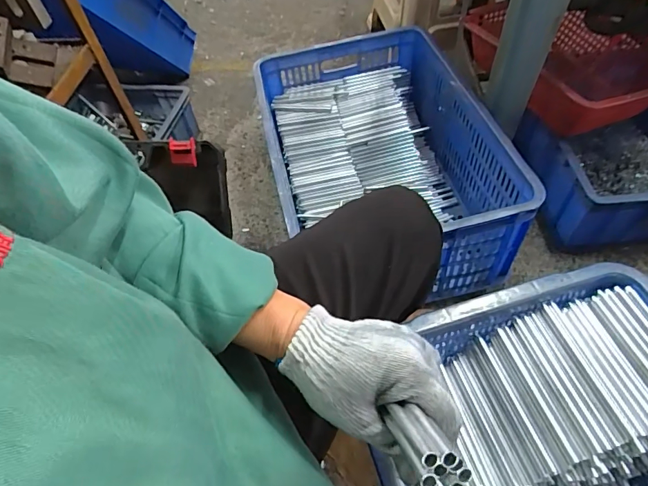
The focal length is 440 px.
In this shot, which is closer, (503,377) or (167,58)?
(503,377)

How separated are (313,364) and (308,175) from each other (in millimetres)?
772

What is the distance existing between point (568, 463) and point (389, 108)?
0.862 m

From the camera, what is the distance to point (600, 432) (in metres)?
0.411

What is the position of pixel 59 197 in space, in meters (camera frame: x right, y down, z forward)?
(-0.132, -0.023, 0.217)

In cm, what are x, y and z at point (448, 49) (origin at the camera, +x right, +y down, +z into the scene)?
(36.7, -57.1, 128.4)

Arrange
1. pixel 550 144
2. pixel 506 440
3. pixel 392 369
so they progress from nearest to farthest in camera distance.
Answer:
pixel 392 369
pixel 506 440
pixel 550 144

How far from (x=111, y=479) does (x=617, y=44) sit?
1285 mm

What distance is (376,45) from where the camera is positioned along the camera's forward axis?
3.588 ft

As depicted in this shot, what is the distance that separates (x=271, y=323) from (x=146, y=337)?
10.8 centimetres

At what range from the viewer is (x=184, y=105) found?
1140 millimetres

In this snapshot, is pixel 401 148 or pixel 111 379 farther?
pixel 401 148

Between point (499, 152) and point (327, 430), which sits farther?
point (499, 152)

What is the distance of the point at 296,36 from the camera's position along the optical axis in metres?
1.626

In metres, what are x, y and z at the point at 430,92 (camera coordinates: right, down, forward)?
(0.275, -0.391, 1.129)

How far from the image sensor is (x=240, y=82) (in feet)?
4.709

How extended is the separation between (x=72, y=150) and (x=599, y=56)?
119.1 cm

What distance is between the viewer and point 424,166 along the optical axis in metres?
1.064

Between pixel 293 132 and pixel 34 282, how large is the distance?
0.936 metres

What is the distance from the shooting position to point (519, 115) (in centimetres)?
91.3

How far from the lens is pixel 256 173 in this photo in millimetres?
1167

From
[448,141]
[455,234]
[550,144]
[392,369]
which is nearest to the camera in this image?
[392,369]

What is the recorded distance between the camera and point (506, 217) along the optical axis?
691 mm
